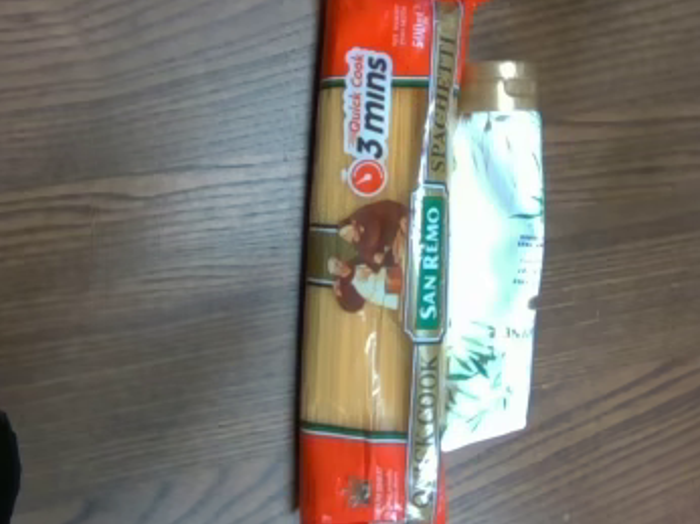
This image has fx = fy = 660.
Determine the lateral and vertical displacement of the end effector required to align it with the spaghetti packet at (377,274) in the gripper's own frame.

right: 0.5 inches, down: 4.0 inches

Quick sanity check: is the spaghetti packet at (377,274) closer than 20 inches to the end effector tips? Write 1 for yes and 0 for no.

1

